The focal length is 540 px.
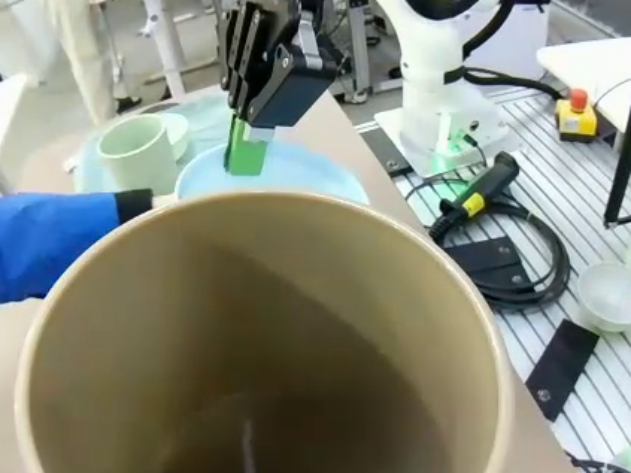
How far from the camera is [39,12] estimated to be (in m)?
3.215

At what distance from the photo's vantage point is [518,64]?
238.5cm

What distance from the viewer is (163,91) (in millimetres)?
2967

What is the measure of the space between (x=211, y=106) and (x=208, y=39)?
9.251 ft

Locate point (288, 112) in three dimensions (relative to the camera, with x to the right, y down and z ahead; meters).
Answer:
(-0.015, -0.068, 0.289)

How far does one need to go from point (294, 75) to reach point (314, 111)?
0.671 meters

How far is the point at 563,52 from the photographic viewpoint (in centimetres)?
115.2

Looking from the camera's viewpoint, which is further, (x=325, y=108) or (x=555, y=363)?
(x=325, y=108)

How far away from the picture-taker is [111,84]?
2.566 metres

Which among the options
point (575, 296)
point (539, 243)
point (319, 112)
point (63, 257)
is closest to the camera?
point (63, 257)

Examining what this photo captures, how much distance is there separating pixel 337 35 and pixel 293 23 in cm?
260.8

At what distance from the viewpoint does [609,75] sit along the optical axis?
1.064m

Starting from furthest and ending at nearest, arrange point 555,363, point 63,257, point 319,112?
point 319,112 → point 555,363 → point 63,257

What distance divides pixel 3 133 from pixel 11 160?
79.55 inches

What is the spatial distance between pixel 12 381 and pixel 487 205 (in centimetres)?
75.8

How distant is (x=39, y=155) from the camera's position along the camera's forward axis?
0.959 metres

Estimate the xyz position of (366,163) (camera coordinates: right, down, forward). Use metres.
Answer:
(0.074, -0.108, 0.789)

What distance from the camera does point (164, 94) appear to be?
9.627ft

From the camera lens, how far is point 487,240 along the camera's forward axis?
0.824m

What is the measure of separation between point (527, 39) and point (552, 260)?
187.9 cm

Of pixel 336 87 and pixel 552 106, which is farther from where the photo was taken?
pixel 336 87

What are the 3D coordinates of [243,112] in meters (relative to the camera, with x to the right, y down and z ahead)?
(-0.042, -0.073, 0.311)

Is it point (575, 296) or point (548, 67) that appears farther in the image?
point (548, 67)
